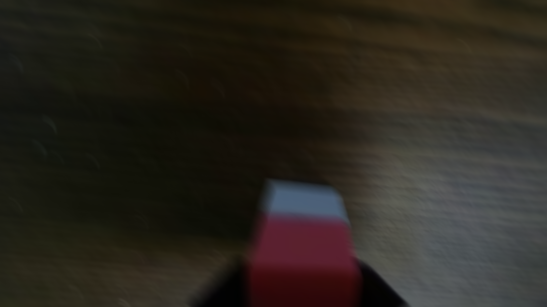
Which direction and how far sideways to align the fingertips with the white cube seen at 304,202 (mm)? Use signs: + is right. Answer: +1
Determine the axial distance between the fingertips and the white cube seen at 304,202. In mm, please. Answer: 19
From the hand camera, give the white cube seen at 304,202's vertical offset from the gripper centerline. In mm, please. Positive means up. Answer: +16
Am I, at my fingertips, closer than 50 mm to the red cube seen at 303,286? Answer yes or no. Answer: Yes
